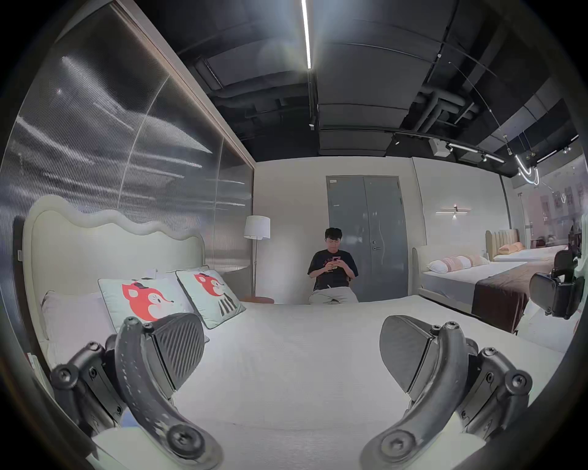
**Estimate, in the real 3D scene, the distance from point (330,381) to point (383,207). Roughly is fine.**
About 306cm.

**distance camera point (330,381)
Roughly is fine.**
About 42cm.

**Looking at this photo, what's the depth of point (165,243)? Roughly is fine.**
I'd estimate 108cm.

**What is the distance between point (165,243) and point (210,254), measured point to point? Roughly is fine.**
It comes to 71cm.

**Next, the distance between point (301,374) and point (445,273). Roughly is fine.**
About 268cm apart.

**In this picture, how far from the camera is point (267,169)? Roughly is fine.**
It's 328cm away.

